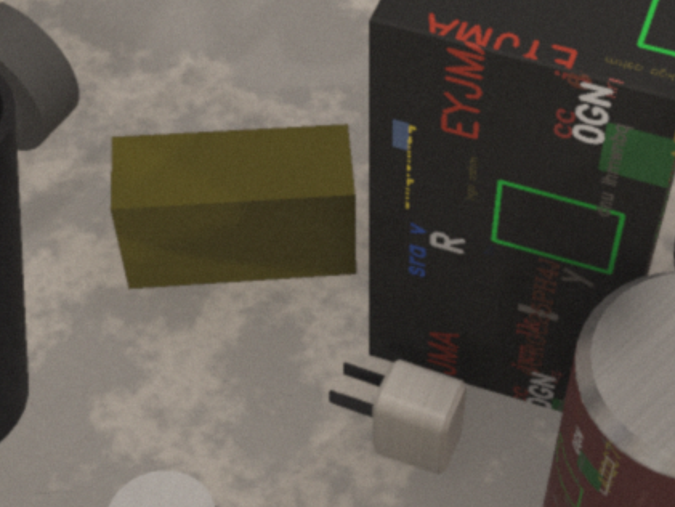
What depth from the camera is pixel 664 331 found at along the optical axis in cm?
41.0

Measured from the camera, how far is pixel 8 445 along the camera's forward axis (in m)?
0.518

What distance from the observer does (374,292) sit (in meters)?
0.506

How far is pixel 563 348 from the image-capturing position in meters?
0.491

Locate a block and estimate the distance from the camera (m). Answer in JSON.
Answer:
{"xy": [234, 206], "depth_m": 0.526}

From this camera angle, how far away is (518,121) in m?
0.414

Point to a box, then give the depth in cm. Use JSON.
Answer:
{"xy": [517, 158], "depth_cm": 42.6}

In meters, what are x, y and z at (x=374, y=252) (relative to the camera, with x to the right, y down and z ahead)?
(0.013, 0.000, 0.488)

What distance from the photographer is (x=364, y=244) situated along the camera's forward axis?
0.572 meters

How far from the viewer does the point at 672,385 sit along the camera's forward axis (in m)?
0.399

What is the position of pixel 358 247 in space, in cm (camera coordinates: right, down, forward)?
(0.8, -0.2, 57.1)

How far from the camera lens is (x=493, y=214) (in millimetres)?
450
